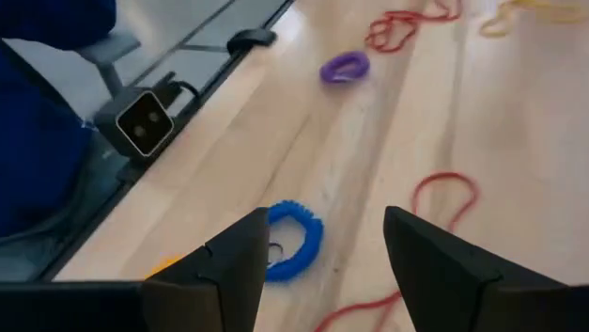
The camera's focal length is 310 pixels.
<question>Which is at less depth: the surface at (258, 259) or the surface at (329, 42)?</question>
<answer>the surface at (258, 259)</answer>
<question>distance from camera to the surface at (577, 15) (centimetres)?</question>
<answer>30.5 centimetres</answer>
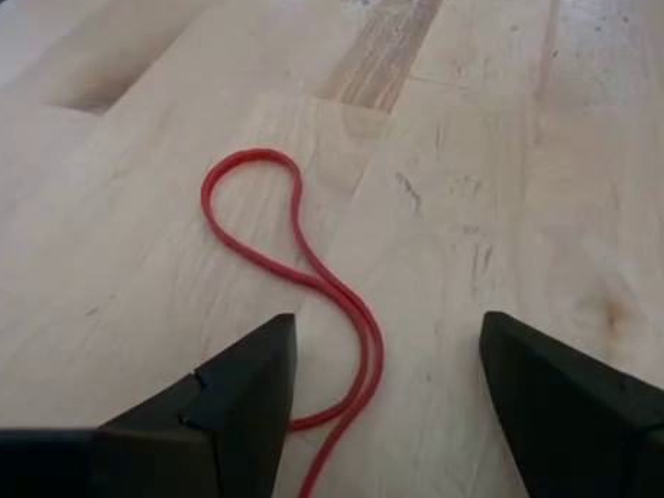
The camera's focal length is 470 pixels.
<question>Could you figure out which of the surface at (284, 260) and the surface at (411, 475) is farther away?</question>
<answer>the surface at (284, 260)</answer>
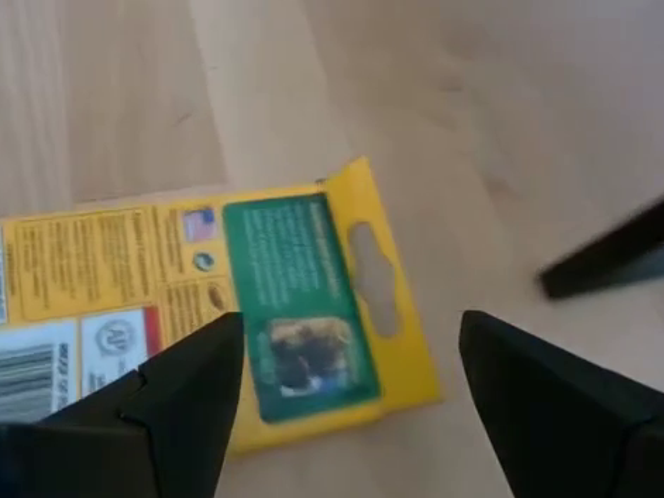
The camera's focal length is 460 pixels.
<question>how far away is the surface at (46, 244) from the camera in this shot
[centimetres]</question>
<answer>12.0 centimetres</answer>
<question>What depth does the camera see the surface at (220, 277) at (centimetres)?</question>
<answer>12.9 centimetres</answer>
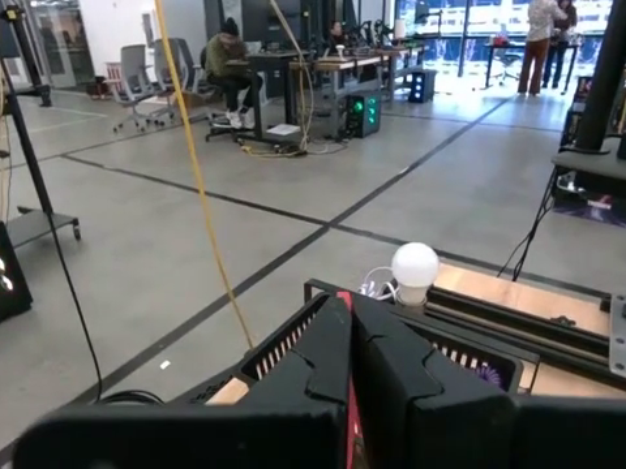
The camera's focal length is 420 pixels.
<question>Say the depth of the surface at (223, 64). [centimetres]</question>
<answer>443.6 centimetres</answer>
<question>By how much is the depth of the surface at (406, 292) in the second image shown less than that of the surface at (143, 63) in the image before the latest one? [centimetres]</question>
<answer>5.8 centimetres</answer>
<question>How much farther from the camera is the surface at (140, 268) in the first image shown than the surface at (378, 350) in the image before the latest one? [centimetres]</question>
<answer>7.4 centimetres</answer>
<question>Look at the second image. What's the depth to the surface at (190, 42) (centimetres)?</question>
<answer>15.9 centimetres</answer>
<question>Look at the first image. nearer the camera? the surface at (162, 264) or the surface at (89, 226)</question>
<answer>the surface at (162, 264)</answer>
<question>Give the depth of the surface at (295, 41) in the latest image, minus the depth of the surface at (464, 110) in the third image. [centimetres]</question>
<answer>391.3 centimetres</answer>
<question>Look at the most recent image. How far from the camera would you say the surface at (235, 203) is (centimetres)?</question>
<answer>322.5 centimetres</answer>
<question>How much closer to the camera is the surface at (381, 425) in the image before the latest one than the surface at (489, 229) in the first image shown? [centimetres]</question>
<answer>4.6 centimetres</answer>
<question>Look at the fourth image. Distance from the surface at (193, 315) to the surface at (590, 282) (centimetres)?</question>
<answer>204.3 centimetres</answer>
